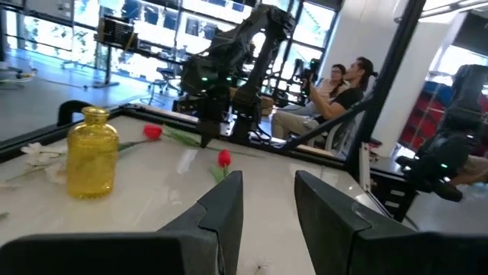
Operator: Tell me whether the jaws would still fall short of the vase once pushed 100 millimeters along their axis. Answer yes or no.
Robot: yes
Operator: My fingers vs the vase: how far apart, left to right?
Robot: That's 227 millimeters left.
